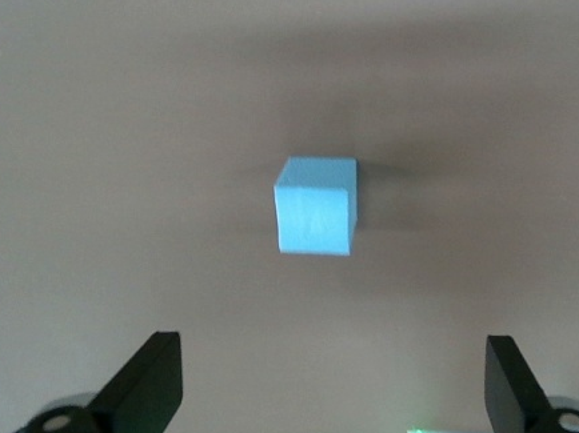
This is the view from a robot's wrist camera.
Relative to the end effector, the blue block falls on the left.
The approach depth from the fingertips to the blue block is about 25.1 cm.
